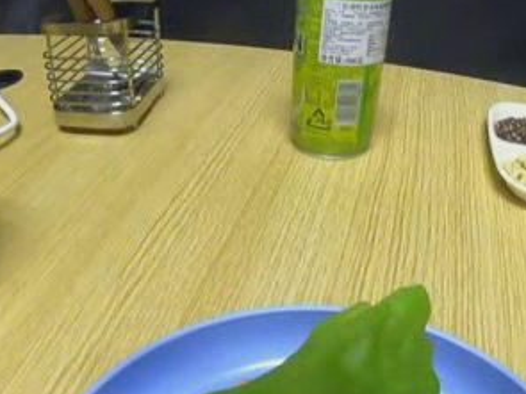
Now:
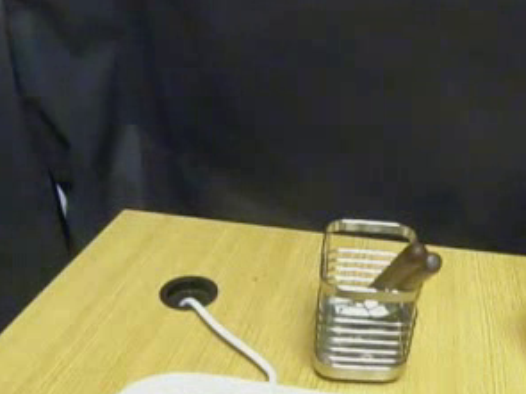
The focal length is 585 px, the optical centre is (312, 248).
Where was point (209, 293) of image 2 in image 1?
[13, 79]
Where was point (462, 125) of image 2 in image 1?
out of view
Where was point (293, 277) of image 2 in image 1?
hidden
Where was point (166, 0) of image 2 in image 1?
out of view
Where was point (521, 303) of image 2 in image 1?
hidden
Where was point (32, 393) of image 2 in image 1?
out of view
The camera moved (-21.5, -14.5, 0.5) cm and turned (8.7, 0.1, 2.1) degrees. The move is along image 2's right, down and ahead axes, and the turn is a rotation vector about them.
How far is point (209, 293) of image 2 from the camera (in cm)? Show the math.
Same point in image 1: (13, 79)
Lens distortion: too large to triangulate
Depth by eye ≈ 53.1 cm
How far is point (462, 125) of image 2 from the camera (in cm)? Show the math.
Same point in image 1: out of view, so can't triangulate
Depth by eye ≈ 65.2 cm
